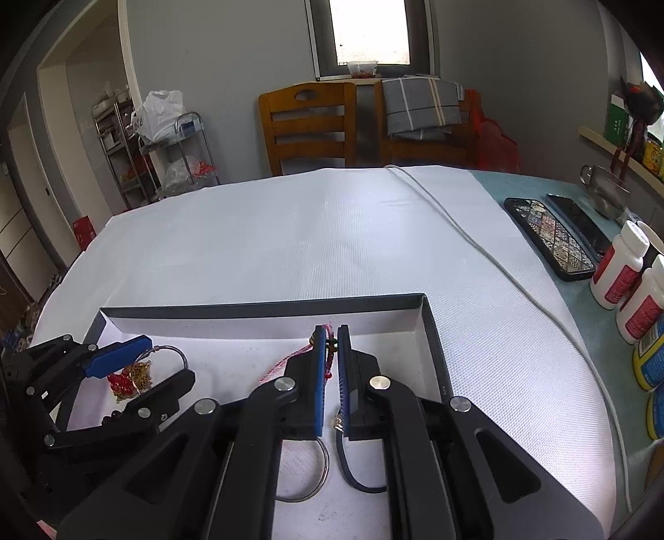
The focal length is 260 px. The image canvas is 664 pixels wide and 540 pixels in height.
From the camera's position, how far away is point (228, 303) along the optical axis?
22.3 cm

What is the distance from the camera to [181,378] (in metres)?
0.124

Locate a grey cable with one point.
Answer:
(477, 245)

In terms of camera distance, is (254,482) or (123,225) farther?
(123,225)

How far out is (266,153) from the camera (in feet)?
3.557

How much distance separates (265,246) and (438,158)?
0.866m

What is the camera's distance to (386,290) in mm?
214

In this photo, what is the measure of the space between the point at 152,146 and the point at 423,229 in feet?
3.818

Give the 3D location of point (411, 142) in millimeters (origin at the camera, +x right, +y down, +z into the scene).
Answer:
(313, -497, 851)

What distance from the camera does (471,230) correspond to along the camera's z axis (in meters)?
0.257

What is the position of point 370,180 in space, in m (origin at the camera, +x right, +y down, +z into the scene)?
(0.062, -0.139, 0.366)

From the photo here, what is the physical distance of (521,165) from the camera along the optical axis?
682mm

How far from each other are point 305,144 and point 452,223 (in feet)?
2.872

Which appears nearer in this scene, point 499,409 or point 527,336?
point 499,409

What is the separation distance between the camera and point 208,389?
15.8cm

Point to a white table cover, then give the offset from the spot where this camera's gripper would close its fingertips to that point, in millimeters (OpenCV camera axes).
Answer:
(311, 241), offset (-20, -70, 145)

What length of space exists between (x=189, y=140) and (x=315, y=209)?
100.3 cm

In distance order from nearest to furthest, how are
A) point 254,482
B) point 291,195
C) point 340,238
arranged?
point 254,482 → point 340,238 → point 291,195

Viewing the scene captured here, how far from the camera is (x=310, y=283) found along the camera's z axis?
0.229 m
